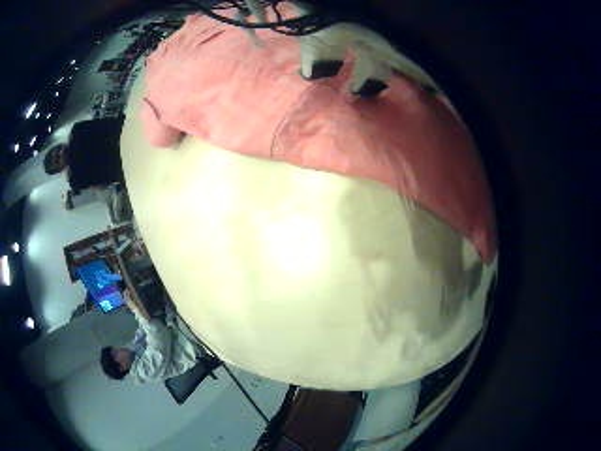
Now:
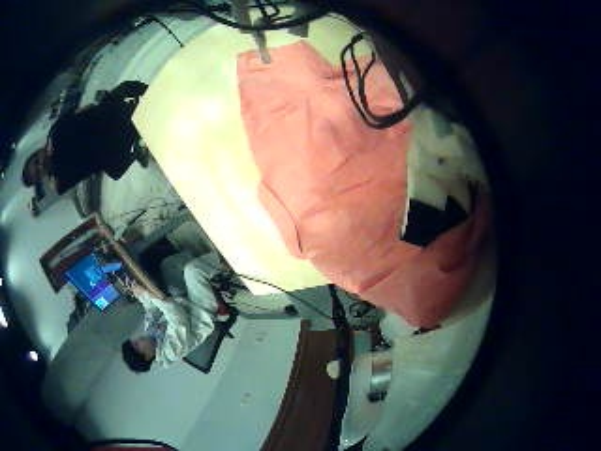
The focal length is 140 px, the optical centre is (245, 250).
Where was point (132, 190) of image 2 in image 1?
hidden
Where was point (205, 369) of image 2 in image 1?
[179, 399]
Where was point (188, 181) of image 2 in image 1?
[137, 209]
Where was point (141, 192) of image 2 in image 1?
hidden
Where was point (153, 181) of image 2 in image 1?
hidden
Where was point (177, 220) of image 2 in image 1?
hidden
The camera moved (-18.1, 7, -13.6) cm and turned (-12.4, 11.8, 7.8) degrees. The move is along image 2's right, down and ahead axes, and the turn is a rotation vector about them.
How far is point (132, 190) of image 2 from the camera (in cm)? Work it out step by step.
In image 1: hidden, so can't triangulate
Estimated depth ~ 156.0 cm
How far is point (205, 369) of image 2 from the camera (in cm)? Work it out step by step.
In image 1: (179, 399)
Lens distortion: too large to triangulate
Estimated depth ~ 94.1 cm
